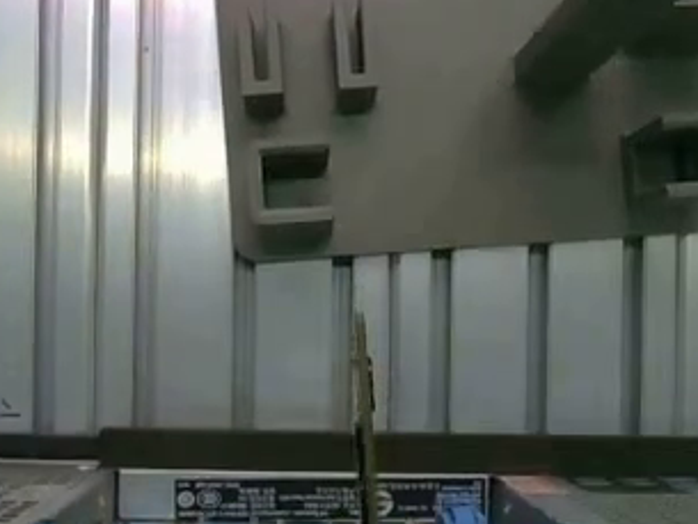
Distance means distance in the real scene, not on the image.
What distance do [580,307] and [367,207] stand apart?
3.79 inches

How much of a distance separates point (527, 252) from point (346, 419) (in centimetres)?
10.0

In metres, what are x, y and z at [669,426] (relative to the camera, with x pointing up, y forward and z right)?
(-0.068, 0.368, 0.131)

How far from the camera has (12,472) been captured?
1.057 feet

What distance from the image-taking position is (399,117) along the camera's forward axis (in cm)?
36.7

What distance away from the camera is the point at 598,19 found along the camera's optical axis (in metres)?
0.29

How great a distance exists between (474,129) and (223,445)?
0.524ft

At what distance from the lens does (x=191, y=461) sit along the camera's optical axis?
341 millimetres

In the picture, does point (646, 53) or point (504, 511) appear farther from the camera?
point (646, 53)

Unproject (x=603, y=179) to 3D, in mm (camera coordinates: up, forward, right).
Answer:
(33, 370, 102)

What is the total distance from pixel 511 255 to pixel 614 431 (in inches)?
3.28

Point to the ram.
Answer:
(360, 440)

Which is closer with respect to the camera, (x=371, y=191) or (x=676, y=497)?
(x=676, y=497)

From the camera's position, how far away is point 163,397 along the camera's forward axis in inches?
14.12

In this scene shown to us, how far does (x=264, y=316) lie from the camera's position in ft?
1.19

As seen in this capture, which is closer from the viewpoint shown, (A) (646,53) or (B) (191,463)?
(B) (191,463)

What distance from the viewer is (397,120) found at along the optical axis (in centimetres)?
36.7

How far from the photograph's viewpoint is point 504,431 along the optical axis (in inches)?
14.33
